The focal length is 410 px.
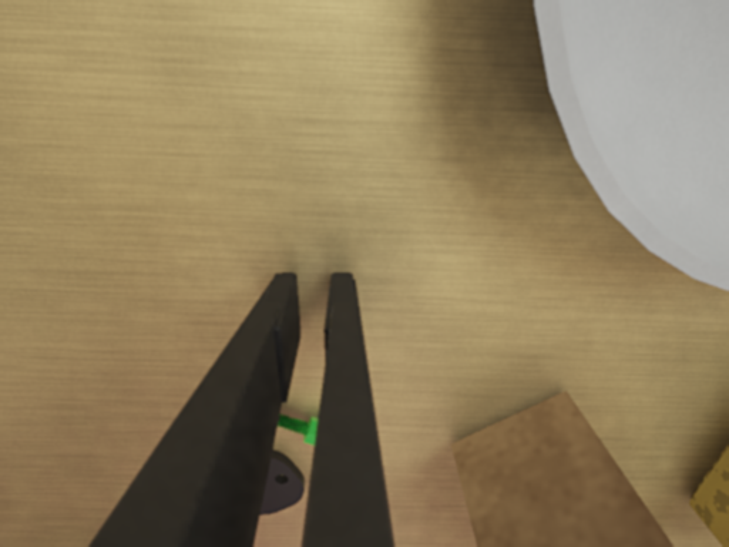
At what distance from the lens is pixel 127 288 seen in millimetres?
99

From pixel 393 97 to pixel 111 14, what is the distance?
0.180 feet

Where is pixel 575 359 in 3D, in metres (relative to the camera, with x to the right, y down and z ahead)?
(0.056, 0.023, 0.109)

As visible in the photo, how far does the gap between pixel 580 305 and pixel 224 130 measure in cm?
9.3

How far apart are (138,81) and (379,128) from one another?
49mm

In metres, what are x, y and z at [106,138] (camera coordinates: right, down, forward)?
(-0.054, -0.028, 0.086)

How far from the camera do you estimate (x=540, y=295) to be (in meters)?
0.10

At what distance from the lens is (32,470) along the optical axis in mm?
123

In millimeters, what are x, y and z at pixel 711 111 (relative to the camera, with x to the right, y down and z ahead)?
(68, -32, 81)

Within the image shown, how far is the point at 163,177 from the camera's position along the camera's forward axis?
0.292ft

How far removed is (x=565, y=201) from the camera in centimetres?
9.2

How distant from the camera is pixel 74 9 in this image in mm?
76

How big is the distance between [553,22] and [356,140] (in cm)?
4.2

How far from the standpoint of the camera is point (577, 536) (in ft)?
0.27

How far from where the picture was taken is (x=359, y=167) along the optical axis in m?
0.09

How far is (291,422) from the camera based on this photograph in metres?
0.11
